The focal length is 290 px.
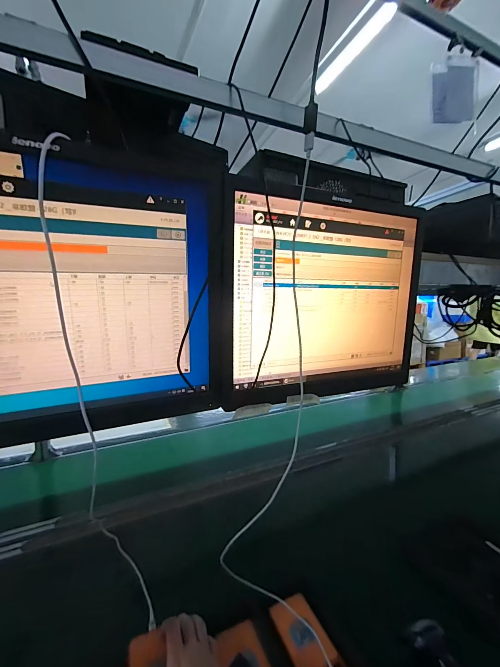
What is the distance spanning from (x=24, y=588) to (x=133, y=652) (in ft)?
1.308

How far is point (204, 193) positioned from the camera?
350 millimetres

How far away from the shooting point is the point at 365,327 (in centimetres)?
49.4

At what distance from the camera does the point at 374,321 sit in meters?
0.498

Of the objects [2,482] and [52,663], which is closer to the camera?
[52,663]

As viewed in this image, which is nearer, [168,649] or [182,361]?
[182,361]

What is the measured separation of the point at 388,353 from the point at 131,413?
439mm

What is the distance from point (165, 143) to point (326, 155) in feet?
1.342

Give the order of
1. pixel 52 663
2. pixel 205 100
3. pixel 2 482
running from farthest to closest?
pixel 2 482 > pixel 52 663 > pixel 205 100

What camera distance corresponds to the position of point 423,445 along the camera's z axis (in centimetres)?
211.9

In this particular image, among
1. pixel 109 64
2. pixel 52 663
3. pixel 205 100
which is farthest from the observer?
pixel 52 663

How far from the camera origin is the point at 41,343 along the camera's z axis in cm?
31.8

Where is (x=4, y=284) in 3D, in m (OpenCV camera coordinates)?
(-0.251, -0.050, 0.294)

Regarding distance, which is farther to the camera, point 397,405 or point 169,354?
point 397,405

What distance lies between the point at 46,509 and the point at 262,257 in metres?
1.304

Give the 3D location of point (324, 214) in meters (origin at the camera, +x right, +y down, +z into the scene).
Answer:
(0.111, -0.176, 0.427)

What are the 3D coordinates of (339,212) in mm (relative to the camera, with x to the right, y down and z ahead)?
(135, -183, 437)

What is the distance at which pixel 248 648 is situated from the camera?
0.463 metres

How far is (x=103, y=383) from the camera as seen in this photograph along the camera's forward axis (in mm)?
351

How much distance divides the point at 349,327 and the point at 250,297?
190 mm

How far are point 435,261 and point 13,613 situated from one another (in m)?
1.190

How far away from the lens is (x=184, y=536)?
84.1cm

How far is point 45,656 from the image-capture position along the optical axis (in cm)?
59.7
